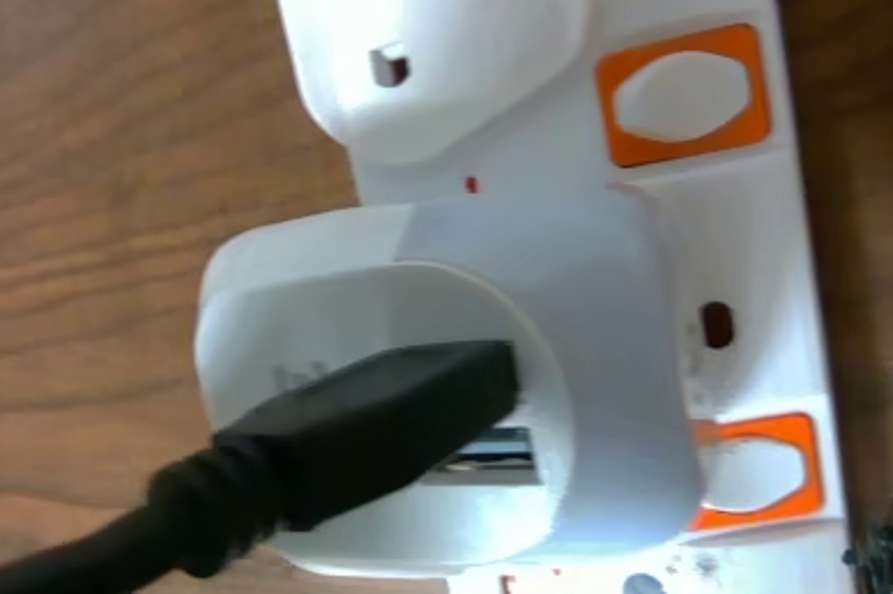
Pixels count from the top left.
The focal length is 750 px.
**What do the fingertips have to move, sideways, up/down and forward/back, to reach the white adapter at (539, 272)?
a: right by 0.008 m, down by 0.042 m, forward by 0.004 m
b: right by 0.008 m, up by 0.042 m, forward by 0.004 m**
b: right by 0.008 m, up by 0.042 m, forward by 0.004 m

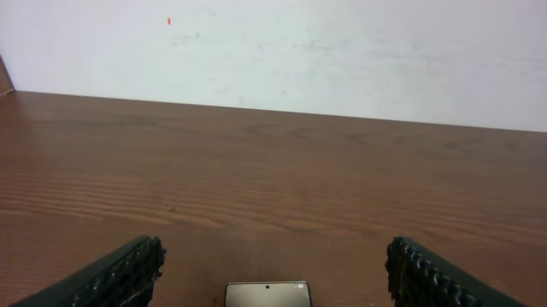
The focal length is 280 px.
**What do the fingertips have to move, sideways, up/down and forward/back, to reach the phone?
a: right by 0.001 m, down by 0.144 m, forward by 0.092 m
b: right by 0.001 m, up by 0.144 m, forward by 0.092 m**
a: right by 0.001 m, down by 0.144 m, forward by 0.092 m

